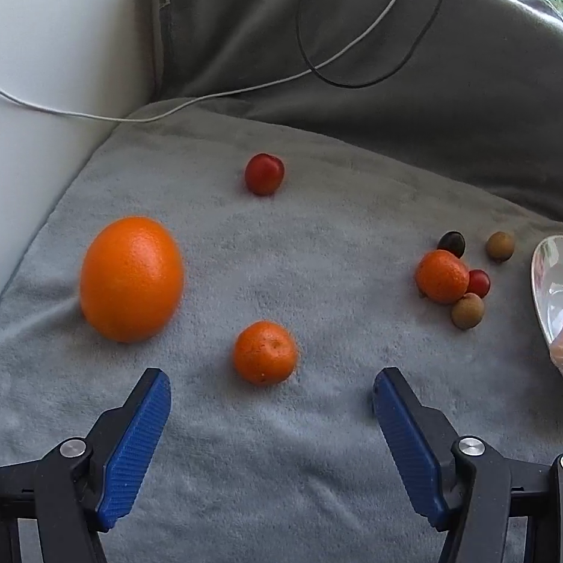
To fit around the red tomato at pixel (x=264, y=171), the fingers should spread 3.0 cm.
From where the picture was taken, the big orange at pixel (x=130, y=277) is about 18.5 cm away.
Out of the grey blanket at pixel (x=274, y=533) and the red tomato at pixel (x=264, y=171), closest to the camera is the grey blanket.
